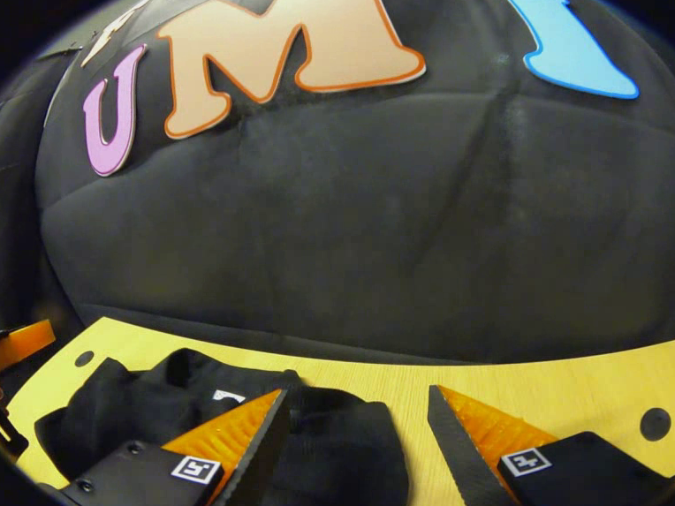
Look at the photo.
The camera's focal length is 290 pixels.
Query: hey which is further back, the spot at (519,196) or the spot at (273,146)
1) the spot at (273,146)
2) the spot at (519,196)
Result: 1
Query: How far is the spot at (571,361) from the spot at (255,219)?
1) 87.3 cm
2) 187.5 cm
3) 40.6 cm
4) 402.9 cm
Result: 3
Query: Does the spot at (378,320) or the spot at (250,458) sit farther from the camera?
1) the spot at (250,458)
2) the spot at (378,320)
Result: 2
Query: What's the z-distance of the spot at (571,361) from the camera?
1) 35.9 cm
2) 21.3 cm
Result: 2
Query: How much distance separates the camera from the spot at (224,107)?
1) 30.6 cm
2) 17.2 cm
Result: 1
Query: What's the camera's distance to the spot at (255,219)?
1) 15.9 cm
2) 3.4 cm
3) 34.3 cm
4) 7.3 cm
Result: 3
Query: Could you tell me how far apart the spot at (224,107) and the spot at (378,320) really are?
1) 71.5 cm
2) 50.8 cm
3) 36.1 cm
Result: 3
